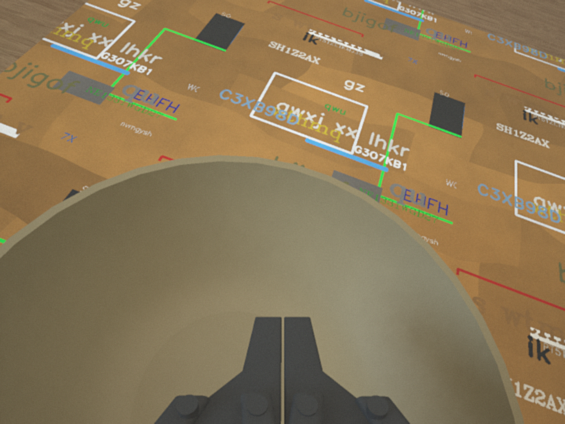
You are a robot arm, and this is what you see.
pixel (x=331, y=334) vertical displacement from TCP boresight, wrist camera (m): down by 0.039
lens-to-bowl at pixel (x=197, y=281) distance (m): 0.154
pixel (x=126, y=27) camera distance (m): 0.237
